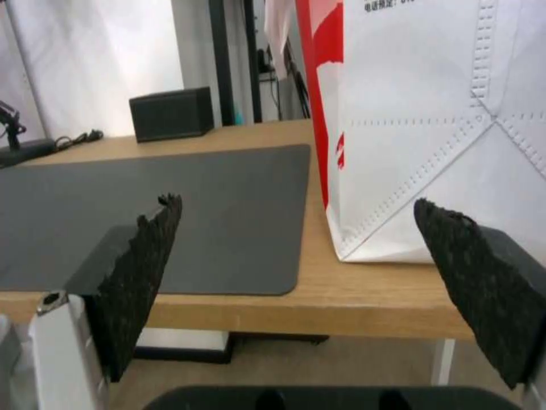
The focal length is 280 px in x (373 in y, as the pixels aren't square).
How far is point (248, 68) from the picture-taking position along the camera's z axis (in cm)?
147.7

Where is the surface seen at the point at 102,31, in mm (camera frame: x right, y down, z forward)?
(-543, -410, 868)

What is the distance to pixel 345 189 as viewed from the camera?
0.238 metres

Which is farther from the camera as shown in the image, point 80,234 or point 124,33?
point 124,33

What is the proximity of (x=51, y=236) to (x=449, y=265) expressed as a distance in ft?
1.609

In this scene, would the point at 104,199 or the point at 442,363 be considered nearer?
the point at 104,199

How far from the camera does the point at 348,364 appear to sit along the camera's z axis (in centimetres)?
118.2

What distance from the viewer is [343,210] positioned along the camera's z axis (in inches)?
9.52

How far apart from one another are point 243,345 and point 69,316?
1.317 metres

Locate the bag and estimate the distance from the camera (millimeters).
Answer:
(432,114), 200 millimeters

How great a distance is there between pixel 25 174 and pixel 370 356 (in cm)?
127.9

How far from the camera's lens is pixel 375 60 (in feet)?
0.685

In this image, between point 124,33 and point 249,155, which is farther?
point 124,33

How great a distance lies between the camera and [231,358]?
1250mm

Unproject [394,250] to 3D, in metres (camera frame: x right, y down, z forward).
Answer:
(0.101, 0.028, 0.229)

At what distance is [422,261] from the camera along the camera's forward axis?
0.223 metres

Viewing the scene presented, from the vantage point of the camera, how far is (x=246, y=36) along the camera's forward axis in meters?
1.421

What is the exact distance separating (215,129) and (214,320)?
2.175 feet
